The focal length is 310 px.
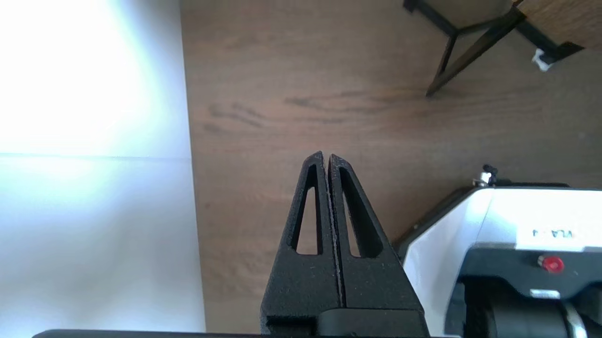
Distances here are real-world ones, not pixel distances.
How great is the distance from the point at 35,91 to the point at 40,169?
105 millimetres

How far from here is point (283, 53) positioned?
2.782ft

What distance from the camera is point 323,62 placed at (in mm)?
832

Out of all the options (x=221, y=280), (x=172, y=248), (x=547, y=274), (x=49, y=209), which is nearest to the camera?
(x=49, y=209)

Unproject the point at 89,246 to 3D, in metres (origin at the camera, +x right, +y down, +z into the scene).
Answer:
(-0.338, 0.118, 0.483)

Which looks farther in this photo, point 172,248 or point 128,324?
point 172,248

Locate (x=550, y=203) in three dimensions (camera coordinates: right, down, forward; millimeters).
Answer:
(409, 52, 500)

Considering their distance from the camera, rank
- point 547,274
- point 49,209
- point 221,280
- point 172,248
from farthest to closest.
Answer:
point 221,280, point 172,248, point 547,274, point 49,209

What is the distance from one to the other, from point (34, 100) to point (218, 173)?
0.502 metres

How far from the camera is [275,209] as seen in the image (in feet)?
2.801

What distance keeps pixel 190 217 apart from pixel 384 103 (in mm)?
614

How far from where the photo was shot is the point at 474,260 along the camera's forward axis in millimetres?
526

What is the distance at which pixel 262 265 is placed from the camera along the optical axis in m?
0.864

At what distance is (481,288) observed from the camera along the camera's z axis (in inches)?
20.70

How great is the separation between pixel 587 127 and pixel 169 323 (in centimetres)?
109.8

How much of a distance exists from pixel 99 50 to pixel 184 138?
1.124 feet

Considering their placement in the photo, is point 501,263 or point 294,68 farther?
point 294,68

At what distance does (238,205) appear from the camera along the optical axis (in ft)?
2.863

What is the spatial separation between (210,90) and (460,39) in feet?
2.247

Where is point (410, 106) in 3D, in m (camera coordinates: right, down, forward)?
(0.285, -0.172, 0.798)

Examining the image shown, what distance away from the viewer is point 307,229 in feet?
2.783

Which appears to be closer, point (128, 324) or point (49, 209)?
point (49, 209)

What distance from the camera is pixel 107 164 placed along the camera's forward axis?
1.760ft
